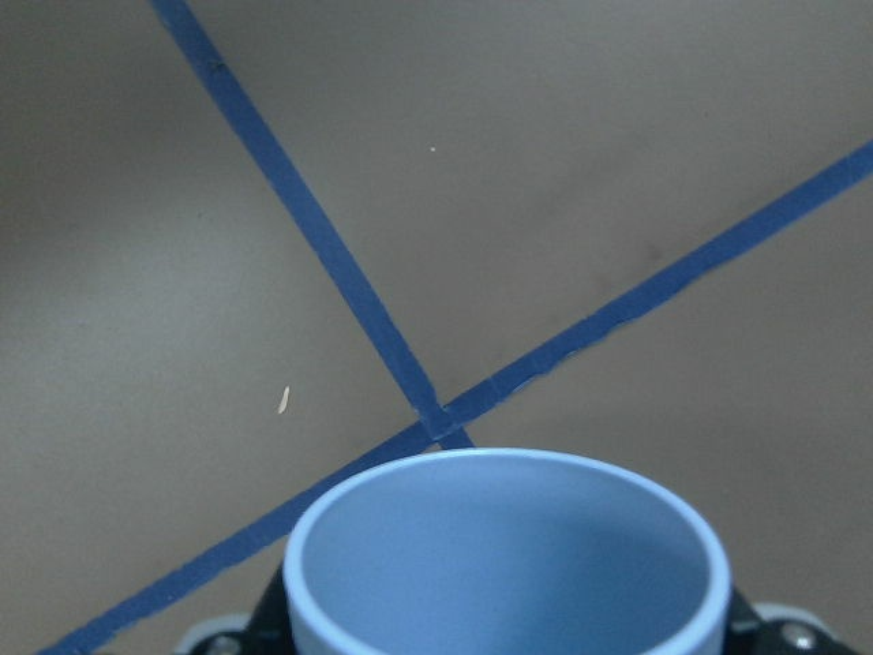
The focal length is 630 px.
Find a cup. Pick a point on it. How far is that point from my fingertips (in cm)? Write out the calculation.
Where the fingertips would meet: at (486, 557), depth ≈ 16.0 cm
Cup: at (478, 551), depth ≈ 14.7 cm
Ahead = object depth − fingertip depth = 14.7 − 16.0 = -1.3 cm
Right of the fingertips ≈ -0.3 cm
Down from the fingertips ≈ -0.6 cm
Straight-line distance = √(ahead² + right² + down²) = √((-1.3)² + (-0.3)² + (-0.6)²) = 1.5 cm
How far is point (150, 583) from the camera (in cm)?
21.5
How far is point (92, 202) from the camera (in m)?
0.208
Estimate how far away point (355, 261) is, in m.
0.212
